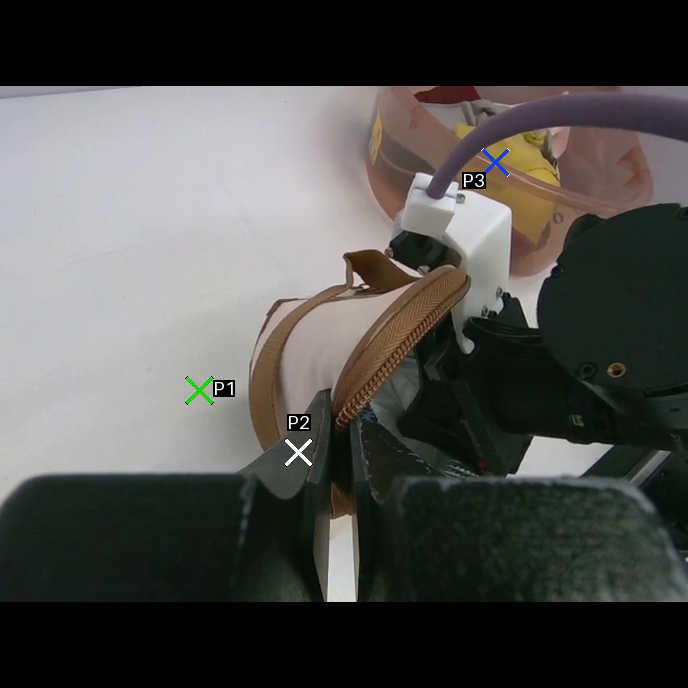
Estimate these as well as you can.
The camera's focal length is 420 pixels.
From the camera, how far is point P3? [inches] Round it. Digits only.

16

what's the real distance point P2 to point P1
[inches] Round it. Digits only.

12

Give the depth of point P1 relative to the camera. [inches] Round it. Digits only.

15

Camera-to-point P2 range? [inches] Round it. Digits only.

4

